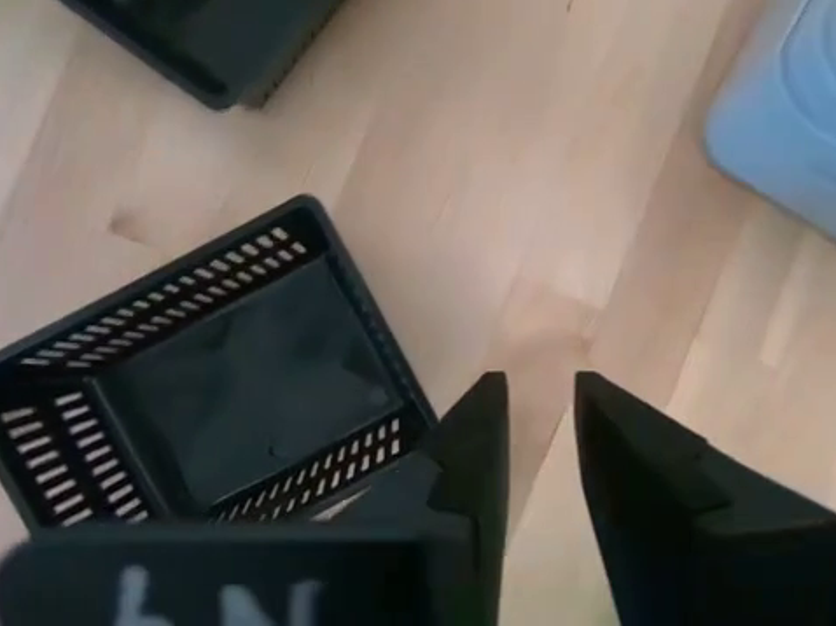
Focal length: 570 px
Compared with the jaws, the black basket at (186,408) is off to the left.
The forward distance from the fingertips along the approach axis to the black basket at (186,408) is 13 cm.
To bring the jaws onto the black basket at (186,408) vertically in the wrist view, the gripper should travel 8 cm down.
